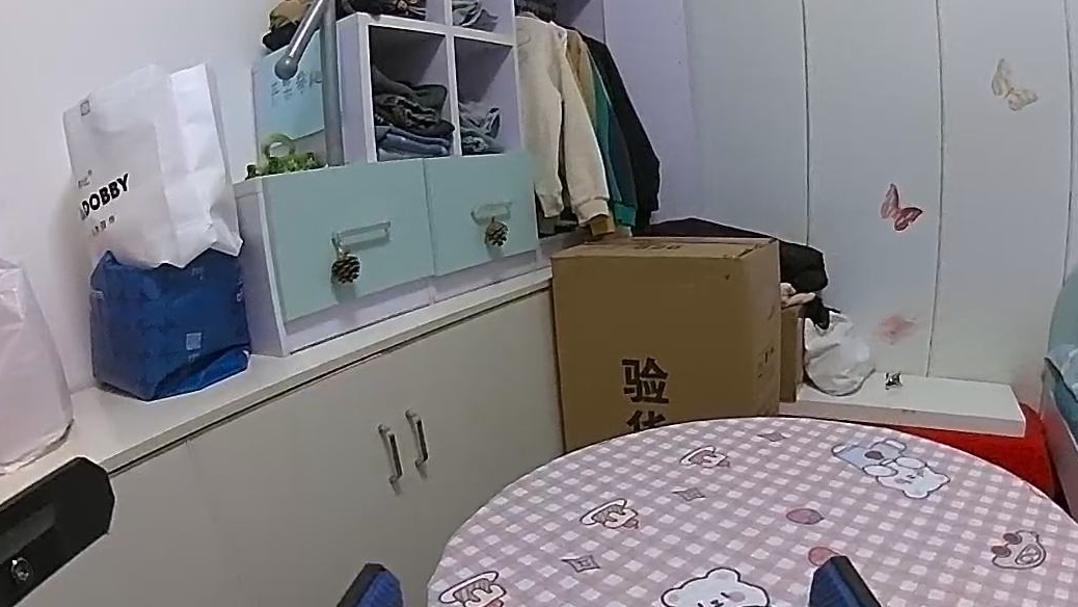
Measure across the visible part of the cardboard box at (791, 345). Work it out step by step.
True size ≈ 25.3 cm
Opposite edges: (791, 307), (791, 401)
Size in the image = 401 − 307 = 94 px
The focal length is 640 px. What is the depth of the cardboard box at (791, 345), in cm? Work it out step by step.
Distance = focal length × true size ÷ size in the image = 640 × 25.3 ÷ 94 = 172.3 cm
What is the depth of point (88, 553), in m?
0.564
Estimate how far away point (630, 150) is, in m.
1.600
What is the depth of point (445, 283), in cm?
128.2
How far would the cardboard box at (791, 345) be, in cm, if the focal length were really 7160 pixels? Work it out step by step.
Distance = focal length × true size ÷ size in the image = 7160 × 25.3 ÷ 94 = 1927.1 cm
